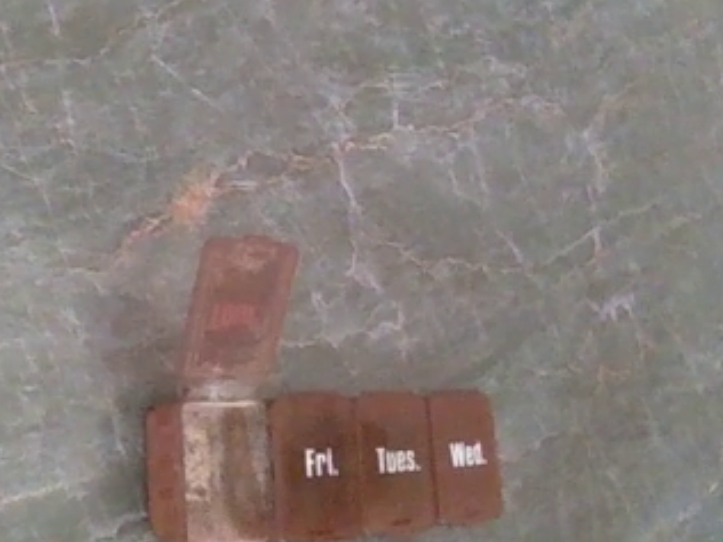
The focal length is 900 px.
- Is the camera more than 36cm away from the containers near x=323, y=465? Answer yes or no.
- No
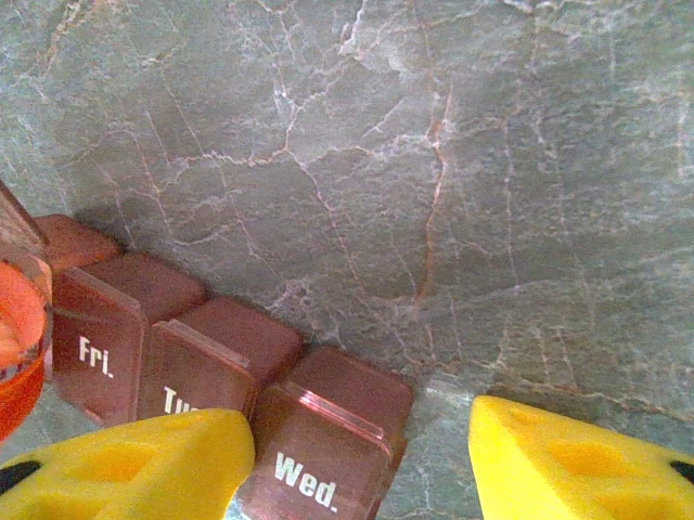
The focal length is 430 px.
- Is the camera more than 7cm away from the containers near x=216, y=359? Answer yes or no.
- Yes
